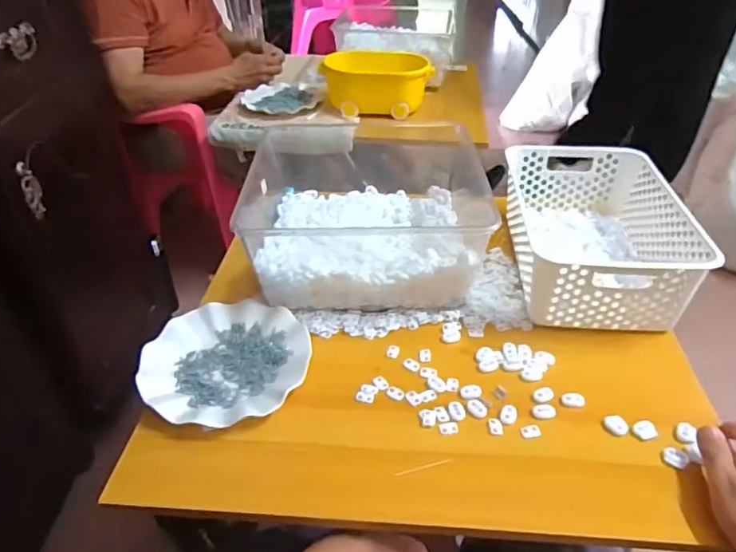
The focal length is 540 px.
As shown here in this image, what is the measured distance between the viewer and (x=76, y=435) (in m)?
0.998

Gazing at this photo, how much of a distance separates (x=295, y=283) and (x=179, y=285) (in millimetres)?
997

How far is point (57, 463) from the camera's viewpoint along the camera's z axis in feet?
3.163

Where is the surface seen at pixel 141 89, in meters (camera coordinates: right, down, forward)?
(-0.514, -0.423, 1.241)

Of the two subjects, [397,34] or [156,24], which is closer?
[156,24]

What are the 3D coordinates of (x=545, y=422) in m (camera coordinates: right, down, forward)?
(0.181, 0.150, 0.553)

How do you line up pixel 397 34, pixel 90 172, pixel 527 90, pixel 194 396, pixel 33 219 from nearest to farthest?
1. pixel 194 396
2. pixel 33 219
3. pixel 90 172
4. pixel 397 34
5. pixel 527 90

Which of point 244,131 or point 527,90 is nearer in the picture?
point 244,131

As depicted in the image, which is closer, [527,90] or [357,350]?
[357,350]

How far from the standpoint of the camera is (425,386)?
593 millimetres

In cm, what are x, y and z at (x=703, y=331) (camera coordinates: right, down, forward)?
(96.4, 15.9, 154.2)

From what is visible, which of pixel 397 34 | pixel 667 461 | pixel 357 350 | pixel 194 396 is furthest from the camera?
pixel 397 34

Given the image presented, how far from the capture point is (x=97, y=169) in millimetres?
1032

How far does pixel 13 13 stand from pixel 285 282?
1.893 feet

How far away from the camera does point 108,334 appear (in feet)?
3.547

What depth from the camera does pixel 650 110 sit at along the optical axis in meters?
1.300

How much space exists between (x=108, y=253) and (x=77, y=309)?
14.8cm

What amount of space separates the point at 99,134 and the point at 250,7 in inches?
74.56

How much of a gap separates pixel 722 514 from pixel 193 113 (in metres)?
1.248

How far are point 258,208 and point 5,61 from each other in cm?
40.5

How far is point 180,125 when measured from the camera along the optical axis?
130.0 centimetres

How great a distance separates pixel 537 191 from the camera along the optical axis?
85.0 cm

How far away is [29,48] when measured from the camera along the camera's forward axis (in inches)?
32.25
